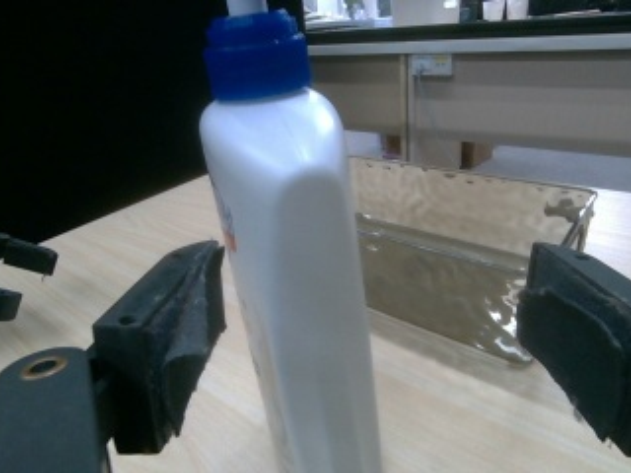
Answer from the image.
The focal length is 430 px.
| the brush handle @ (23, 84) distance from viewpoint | not visible |
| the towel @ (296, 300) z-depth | not in the image |
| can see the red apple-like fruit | no |
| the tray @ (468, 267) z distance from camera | 27.7cm |
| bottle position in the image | (294, 257) |
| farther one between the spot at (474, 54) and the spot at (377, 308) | the spot at (474, 54) |
